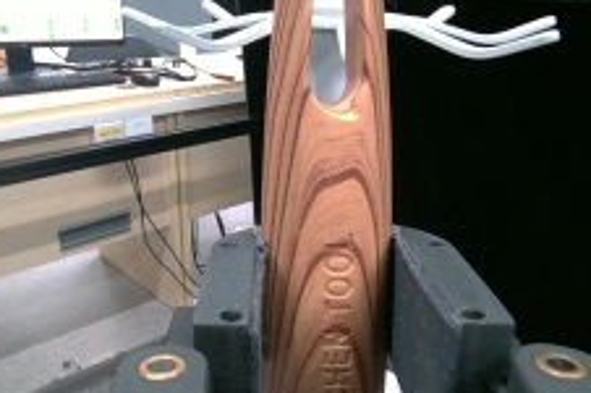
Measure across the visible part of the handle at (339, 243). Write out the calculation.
Physical span ~ 2.2 cm
Edges: (265, 243), (388, 243)
Span in the image = 388 - 265 = 123 px
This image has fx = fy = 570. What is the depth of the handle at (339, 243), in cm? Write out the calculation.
Distance = focal length * physical span / span in the image = 570 * 2.2 / 123 = 10.2 cm
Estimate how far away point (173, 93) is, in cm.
160.2
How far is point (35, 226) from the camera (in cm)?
149.6
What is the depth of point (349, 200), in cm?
9.5
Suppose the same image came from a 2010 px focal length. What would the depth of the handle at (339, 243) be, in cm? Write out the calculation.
Distance = focal length * physical span / span in the image = 2010 * 2.2 / 123 = 36.0 cm
